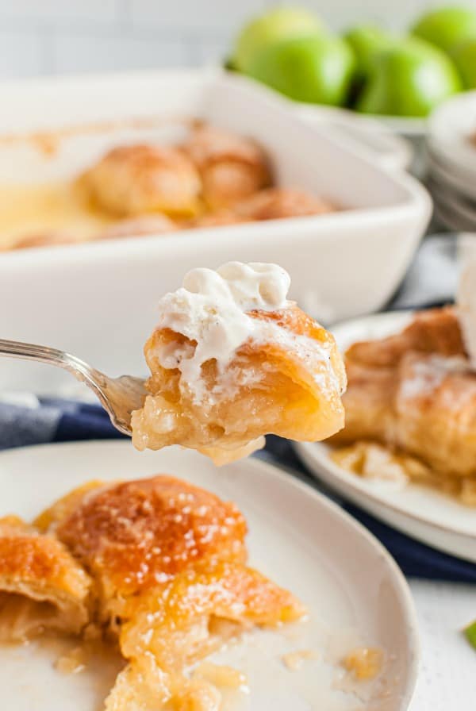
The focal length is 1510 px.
Input: How long do you think the green apple near (307, 69) is? A rough figure will do.
Output: approximately 6 cm
Input: What's the camera's distance to the green apple near (307, 69)? A rough figure will do.
Output: approximately 95 cm
